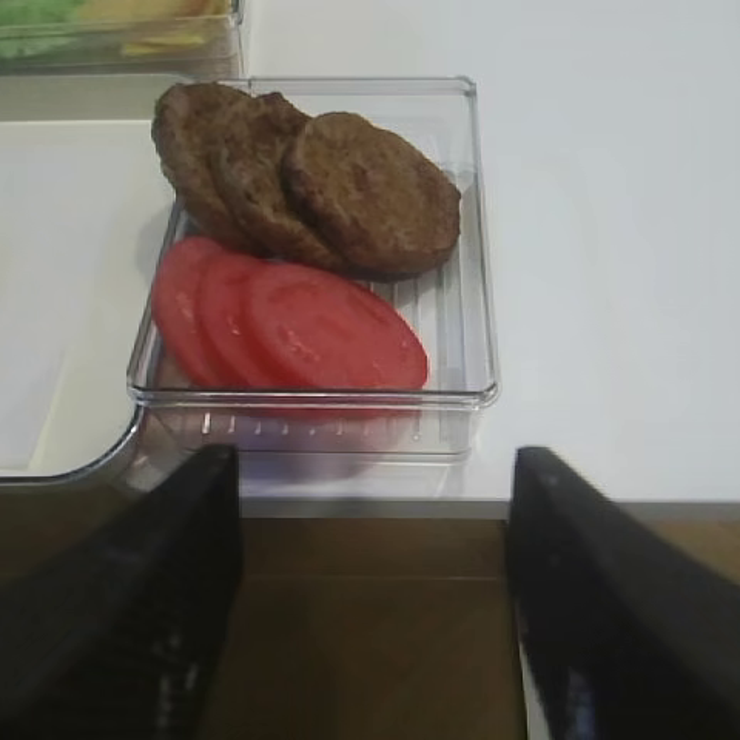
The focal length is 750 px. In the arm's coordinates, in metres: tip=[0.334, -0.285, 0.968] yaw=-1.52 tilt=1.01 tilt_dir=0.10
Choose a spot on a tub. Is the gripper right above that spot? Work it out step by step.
Tub: pixel (441, 327)
Spot straight below the gripper: (412, 731)
Offset right in the picture ≈ 0.019 m
Offset up in the picture ≈ 0.165 m
Picture right, in the arm's axes = (cos(yaw), sin(yaw)) = (cos(-1.52), sin(-1.52)) = (0.051, -0.999)
Picture up, in the arm's axes = (-sin(yaw), cos(yaw)) = (0.999, 0.051)
Move = offset right * picture right + offset up * picture up = 0.019 * (0.051, -0.999) + 0.165 * (0.999, 0.051) = (0.166, -0.011) m
Target = tip + move = (0.334, -0.285) + (0.166, -0.011) = (0.500, -0.296) m
Length of the move = sqrt(0.166^2 + (-0.011)^2) = 0.166 m
Lined up (within 0.02 m)? 0.166 >= 0.02, so no
